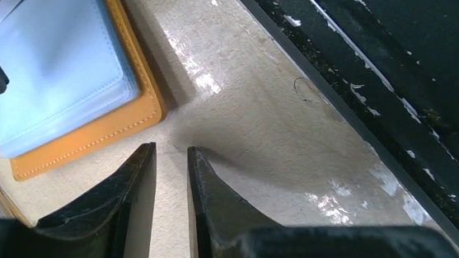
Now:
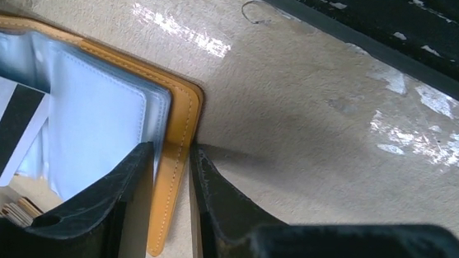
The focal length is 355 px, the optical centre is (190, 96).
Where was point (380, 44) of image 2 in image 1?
[391, 153]
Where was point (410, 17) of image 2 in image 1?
[425, 143]
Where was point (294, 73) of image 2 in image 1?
[310, 147]
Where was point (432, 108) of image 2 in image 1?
[409, 215]
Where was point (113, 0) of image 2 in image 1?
[171, 20]
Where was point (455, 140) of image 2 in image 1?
hidden
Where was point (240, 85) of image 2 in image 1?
[257, 138]
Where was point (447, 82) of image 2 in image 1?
[427, 200]
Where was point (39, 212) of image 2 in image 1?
out of view
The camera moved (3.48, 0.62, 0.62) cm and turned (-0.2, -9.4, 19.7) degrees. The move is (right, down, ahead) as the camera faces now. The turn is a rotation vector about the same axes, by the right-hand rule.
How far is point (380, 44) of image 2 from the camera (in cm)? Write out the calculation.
Same point in image 1: (391, 153)
Lens distortion: small
Corrected for the turn = (391, 153) rotated by (0.2, 9.4, -19.7) degrees = (484, 68)
Shift in x = 484 − 380 = 104 px
Pixels from centre = 484 − 190 = 294 px
Depth = (focal length × move right − pixels from centre × move ahead) ÷ shift = (355 × 3.48 − 294 × 0.62) ÷ 104 = (1235.4 − 182.28) ÷ 104 = 1053.12 ÷ 104 = 10.1 cm
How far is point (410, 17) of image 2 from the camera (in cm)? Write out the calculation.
Same point in image 1: (425, 143)
Lens distortion: small
Corrected for the turn = (425, 143) rotated by (0.2, 9.4, -19.7) degrees = (521, 44)
Shift in x = 521 − 410 = 111 px
Pixels from centre = 521 − 190 = 331 px
Depth = (focal length × move right − pixels from centre × move ahead) ÷ shift = (355 × 3.48 − 331 × 0.62) ÷ 111 = (1235.4 − 205.22) ÷ 111 = 1030.18 ÷ 111 = 9.3 cm
